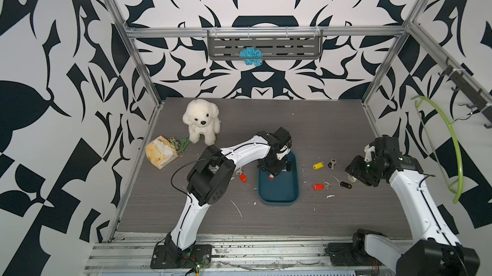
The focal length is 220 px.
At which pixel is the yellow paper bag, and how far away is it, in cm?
(161, 151), 95.9 cm
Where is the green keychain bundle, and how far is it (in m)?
(179, 146), 1.033 m
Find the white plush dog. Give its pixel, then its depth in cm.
(201, 116), 92.1 cm
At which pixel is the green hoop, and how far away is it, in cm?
(436, 104), 75.9 cm
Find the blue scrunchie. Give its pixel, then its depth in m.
(251, 55), 0.923 m
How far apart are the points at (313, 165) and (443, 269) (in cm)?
56.4
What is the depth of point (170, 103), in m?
1.228
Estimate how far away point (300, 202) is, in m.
0.864
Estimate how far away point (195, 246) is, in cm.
76.6
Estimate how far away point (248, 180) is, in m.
0.928
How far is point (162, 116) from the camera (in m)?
1.198
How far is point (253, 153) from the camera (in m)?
0.636
